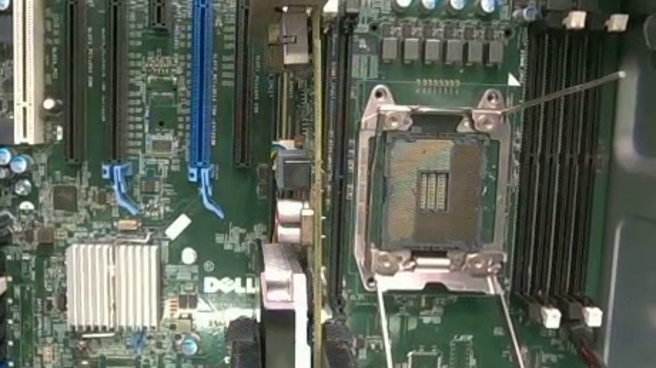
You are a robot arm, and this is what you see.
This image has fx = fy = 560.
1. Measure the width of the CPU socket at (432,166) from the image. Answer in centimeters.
Best guess: 7.7 centimeters.
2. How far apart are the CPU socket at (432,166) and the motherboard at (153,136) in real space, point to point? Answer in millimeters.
Looks like 139 millimeters.
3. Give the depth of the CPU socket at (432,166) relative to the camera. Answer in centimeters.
Approximately 27.8 centimeters.
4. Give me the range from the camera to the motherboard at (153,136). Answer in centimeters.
Close to 27.5 centimeters.
